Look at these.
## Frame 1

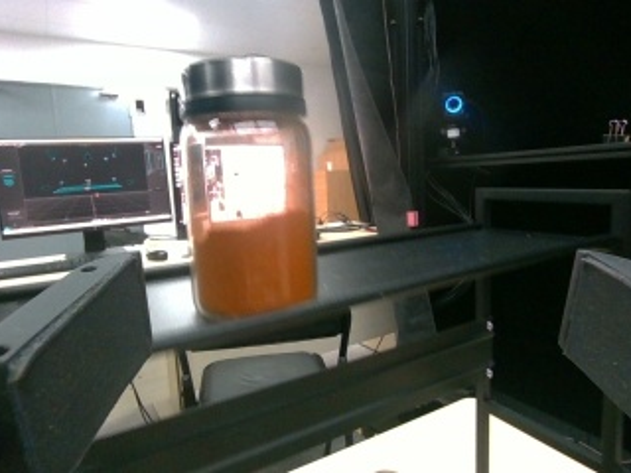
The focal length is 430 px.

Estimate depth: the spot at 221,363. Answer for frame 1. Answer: about 4.6 feet
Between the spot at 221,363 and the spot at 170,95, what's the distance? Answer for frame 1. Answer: about 7.7 feet
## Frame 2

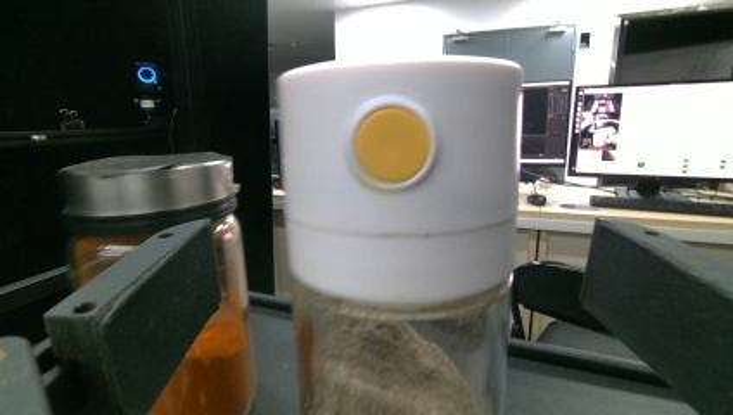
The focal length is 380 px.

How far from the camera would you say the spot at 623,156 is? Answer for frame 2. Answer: about 4.7 feet
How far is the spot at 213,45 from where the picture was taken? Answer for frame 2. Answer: about 4.6 feet
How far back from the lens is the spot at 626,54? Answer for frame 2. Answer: about 8.6 feet
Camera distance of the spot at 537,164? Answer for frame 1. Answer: about 4.3 feet
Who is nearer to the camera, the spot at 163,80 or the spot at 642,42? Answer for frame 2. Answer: the spot at 163,80
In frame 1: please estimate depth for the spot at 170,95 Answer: about 10.2 feet
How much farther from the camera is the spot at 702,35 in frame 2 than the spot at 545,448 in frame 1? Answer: 6.1 feet
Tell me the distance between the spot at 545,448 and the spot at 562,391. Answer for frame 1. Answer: about 2.9 feet
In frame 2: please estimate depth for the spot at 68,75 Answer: about 3.7 feet
